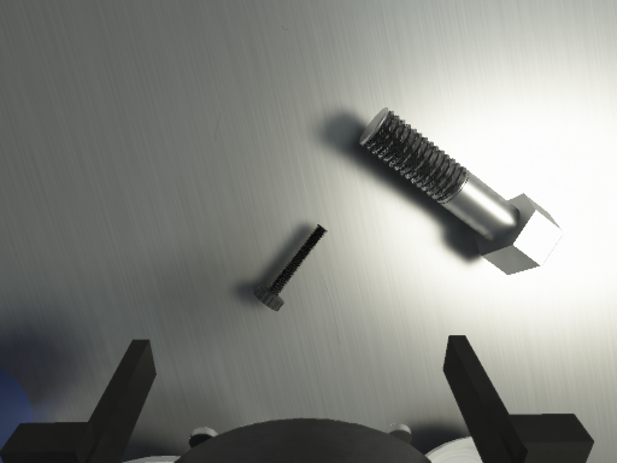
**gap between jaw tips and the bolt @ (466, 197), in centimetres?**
10.5 cm

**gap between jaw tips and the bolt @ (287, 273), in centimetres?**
6.7 cm

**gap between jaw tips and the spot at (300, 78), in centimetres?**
12.4 cm

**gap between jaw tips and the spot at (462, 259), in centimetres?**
12.1 cm

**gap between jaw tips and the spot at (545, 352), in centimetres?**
16.8 cm

